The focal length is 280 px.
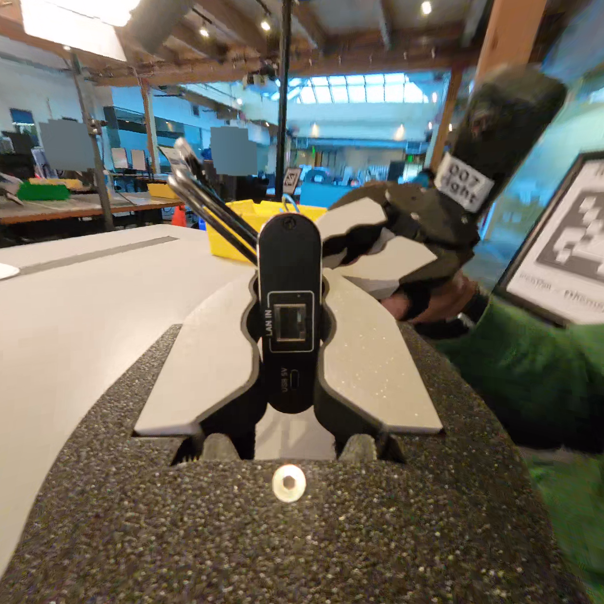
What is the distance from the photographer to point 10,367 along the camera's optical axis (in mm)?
245

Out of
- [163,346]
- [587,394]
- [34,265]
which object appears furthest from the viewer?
[34,265]

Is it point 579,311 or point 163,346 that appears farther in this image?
point 579,311

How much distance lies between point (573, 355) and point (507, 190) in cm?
580.0

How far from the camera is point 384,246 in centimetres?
17.7

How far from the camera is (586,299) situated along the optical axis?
0.486 m

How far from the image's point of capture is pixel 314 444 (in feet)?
0.688

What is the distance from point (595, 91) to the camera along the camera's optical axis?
10.720 feet

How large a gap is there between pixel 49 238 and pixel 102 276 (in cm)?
160.4

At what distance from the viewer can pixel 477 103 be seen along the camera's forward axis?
0.164 metres

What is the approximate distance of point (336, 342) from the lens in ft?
0.282

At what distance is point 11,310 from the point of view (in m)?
0.330

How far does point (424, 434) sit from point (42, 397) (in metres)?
0.290

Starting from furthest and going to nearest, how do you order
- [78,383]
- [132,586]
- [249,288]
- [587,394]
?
[587,394] > [78,383] > [249,288] > [132,586]

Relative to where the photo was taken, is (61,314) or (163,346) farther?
(61,314)

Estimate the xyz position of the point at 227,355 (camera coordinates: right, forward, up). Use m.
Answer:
(-0.022, 0.080, -0.015)

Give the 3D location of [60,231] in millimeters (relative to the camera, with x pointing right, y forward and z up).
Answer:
(-1473, 1609, 434)

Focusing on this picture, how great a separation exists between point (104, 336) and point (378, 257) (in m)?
0.305

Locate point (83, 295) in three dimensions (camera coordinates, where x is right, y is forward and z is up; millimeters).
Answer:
(-314, 384, 10)

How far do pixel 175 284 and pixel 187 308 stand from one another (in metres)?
0.093

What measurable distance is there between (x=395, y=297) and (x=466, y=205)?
10.0 centimetres

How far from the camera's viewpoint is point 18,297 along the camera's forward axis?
0.363m

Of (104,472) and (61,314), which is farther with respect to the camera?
(61,314)
